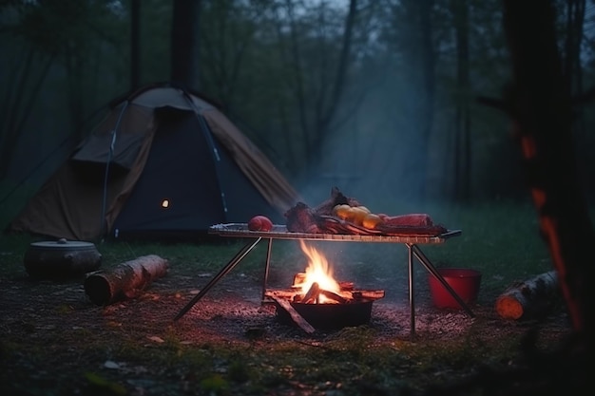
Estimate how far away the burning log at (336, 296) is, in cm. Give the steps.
Edge pixels: (320, 289), (348, 302)
Actual size ~ 24.2 cm
Size in the image = sqrt((348 - 320)**2 + (302 - 289)**2) = 31 px
Focal length ~ 730 px
Distance from the camera = focal length * actual size / size in the image = 730 * 24.2 / 31 = 569.9 cm
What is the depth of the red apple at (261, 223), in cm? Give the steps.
Edge pixels: (247, 223), (272, 224)
Actual size ~ 19.2 cm
Size in the image = sqrt((272 - 247)**2 + (224 - 223)**2) = 25 px
Distance from the camera = focal length * actual size / size in the image = 730 * 19.2 / 25 = 560.6 cm
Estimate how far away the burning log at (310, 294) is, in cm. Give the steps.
Edge pixels: (317, 282), (302, 303)
Actual size ~ 19.8 cm
Size in the image = sqrt((317 - 302)**2 + (303 - 282)**2) = 26 px
Distance from the camera = focal length * actual size / size in the image = 730 * 19.8 / 26 = 555.9 cm
